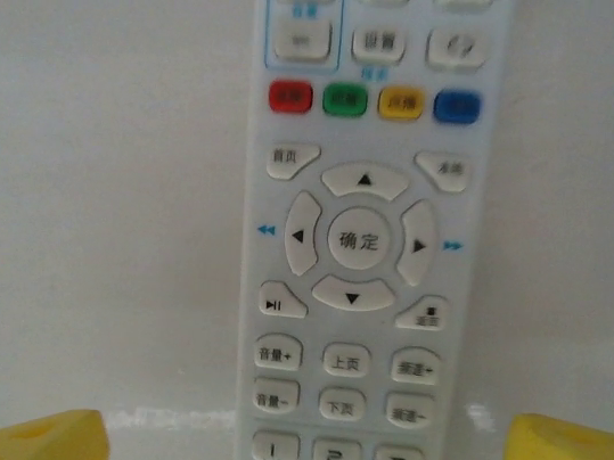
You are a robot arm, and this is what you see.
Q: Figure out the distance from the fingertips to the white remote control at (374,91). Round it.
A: approximately 3 inches
